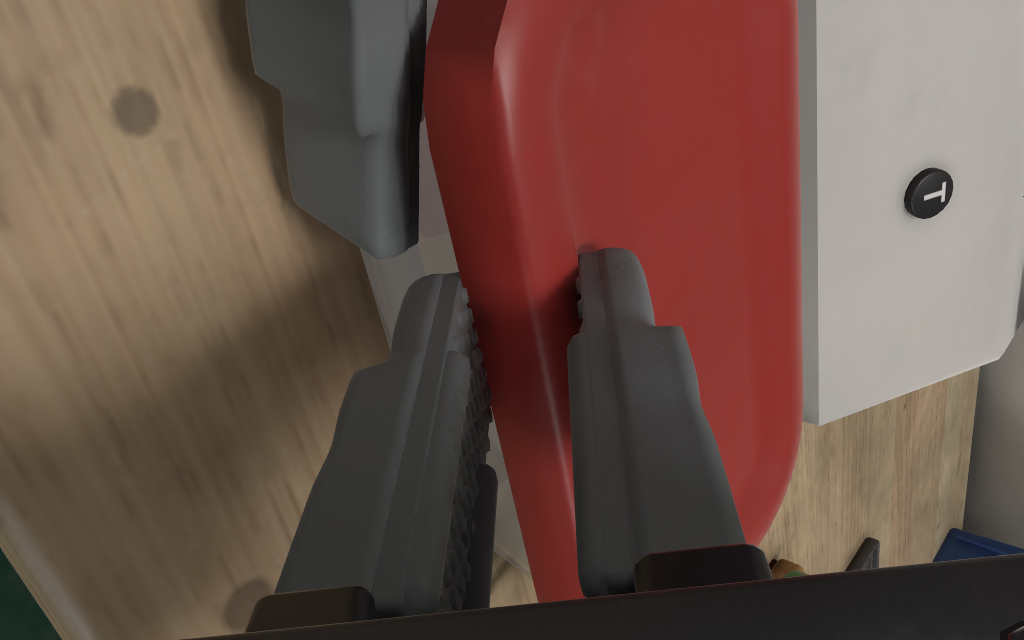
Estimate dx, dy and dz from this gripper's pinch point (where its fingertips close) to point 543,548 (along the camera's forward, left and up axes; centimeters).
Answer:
(1.8, -0.3, -4.6)

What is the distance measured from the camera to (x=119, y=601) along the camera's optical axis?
0.544 ft

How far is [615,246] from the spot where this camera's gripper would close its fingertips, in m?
0.022

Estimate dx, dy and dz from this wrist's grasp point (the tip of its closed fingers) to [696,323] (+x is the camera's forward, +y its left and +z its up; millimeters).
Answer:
(31, -37, 1)

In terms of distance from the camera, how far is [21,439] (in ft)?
0.478

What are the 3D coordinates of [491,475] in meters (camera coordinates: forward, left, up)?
(0.134, 0.003, -0.025)

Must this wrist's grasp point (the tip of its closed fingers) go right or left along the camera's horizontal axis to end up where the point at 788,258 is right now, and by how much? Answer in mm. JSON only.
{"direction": "right", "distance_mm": 64}

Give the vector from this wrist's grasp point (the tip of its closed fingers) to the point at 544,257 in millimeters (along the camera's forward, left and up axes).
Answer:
(-20, -1, 12)

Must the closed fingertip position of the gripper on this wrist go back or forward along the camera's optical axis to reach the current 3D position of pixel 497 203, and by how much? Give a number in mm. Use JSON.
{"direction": "back", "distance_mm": 25}

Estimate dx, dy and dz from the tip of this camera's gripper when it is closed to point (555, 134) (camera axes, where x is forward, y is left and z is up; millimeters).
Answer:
(-24, -3, 30)

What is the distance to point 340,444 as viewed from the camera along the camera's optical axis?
0.353ft

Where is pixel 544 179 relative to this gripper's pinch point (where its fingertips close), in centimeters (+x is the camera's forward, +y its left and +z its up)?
(-2.4, -0.1, 2.3)

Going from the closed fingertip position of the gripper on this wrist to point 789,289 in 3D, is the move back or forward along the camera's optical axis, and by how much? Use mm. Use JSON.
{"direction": "forward", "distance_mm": 54}

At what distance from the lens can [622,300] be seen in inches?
4.99

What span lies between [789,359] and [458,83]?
131 mm

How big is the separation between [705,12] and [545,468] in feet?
0.305

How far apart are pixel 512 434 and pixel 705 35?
0.086 meters

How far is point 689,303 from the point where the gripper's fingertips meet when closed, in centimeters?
4.4

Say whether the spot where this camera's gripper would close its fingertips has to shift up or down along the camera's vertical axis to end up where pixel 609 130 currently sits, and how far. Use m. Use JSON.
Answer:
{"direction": "up", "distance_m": 0.035}

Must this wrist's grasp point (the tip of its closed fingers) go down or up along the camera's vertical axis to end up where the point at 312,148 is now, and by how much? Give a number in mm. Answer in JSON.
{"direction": "up", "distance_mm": 33}
